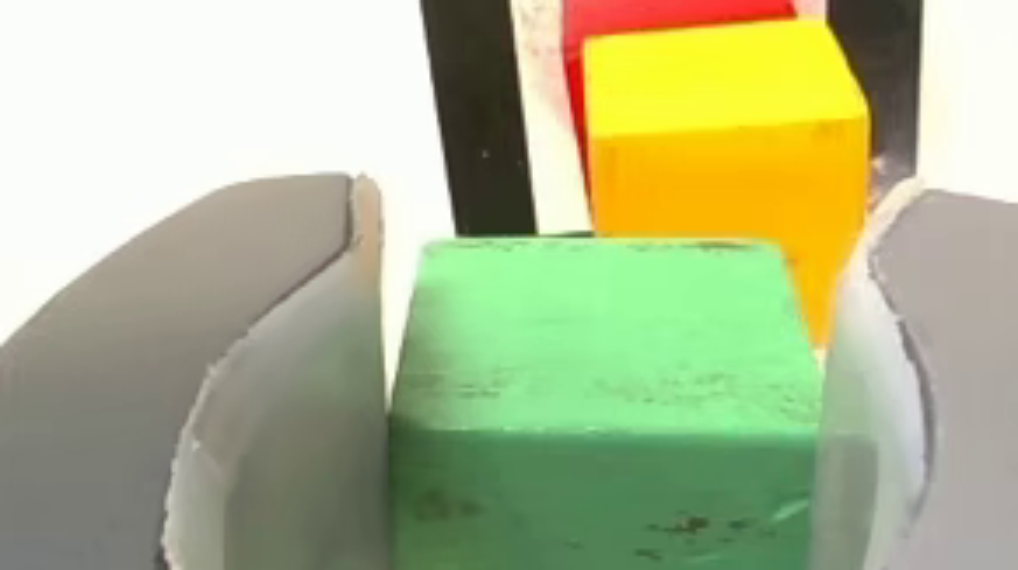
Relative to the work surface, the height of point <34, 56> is 0.0 inches.
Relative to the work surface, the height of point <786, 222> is 3.2 inches.
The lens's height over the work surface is 10.5 inches.
